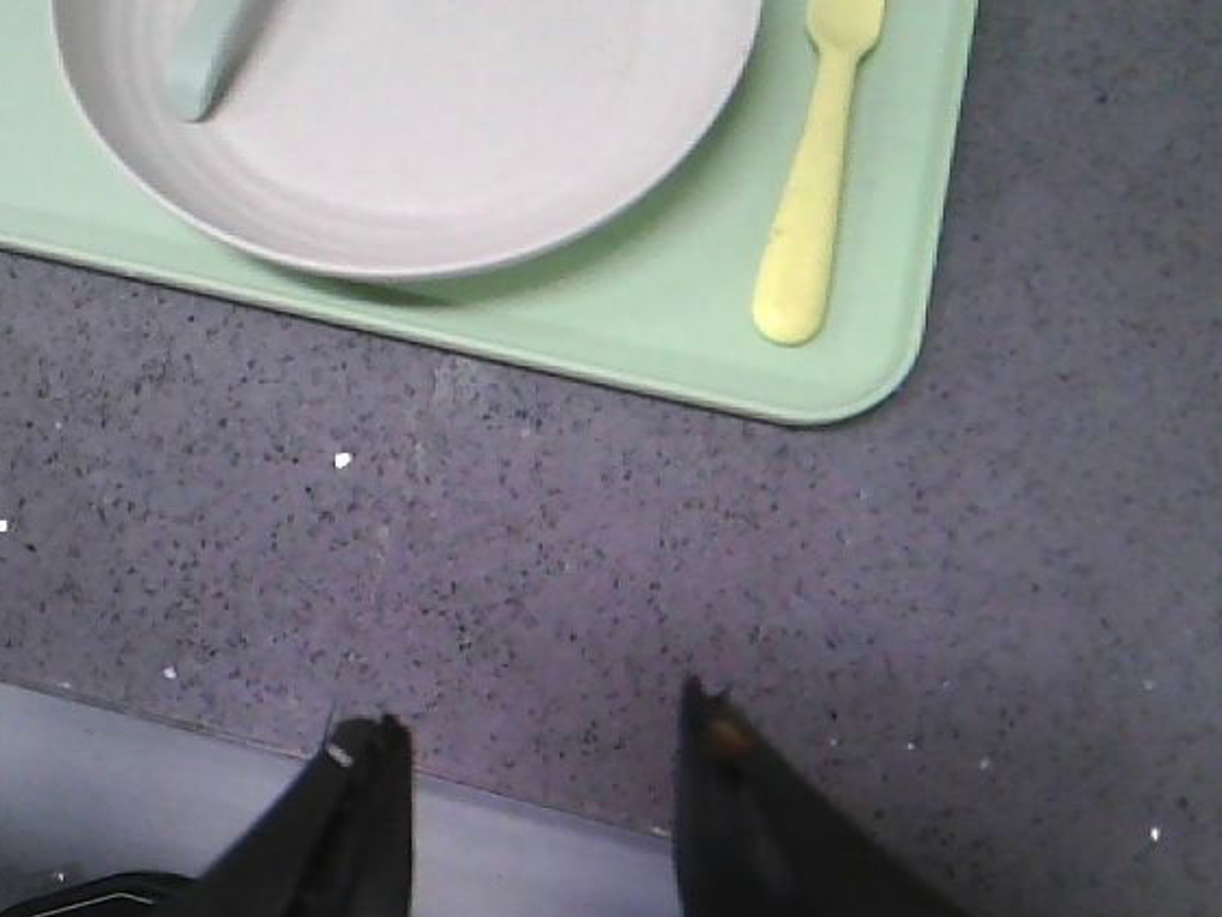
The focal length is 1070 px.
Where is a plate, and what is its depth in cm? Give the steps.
Position in the image: (390, 140)
Edge pixels: (103, 140), (698, 140)
Span in the image = 698 − 103 = 595 px
Real span ≈ 17.7 cm
Distance = focal length × real span / span in the image = 1070 × 17.7 / 595 = 31.8 cm
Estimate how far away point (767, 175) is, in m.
0.344
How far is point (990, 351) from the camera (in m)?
0.328
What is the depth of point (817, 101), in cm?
34.5
